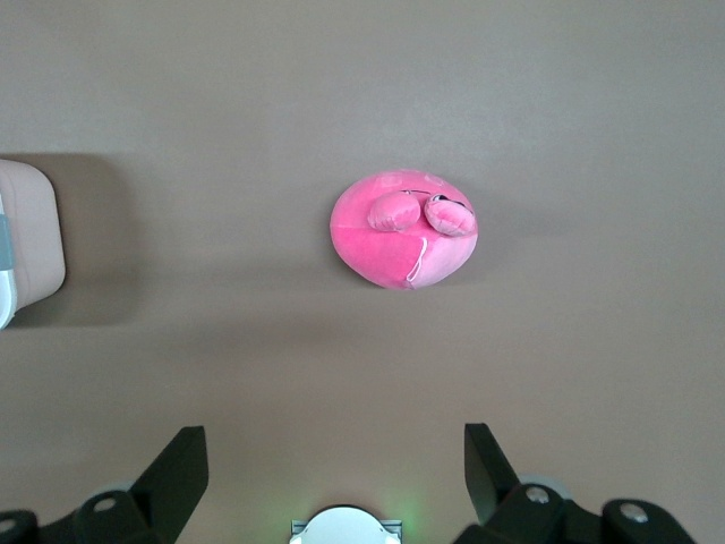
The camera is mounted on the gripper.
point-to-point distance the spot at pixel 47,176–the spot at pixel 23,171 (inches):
2.3
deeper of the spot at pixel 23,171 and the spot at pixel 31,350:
spot at pixel 31,350
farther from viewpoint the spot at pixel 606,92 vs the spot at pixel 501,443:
spot at pixel 501,443
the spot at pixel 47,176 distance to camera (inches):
24.8
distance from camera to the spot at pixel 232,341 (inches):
26.7
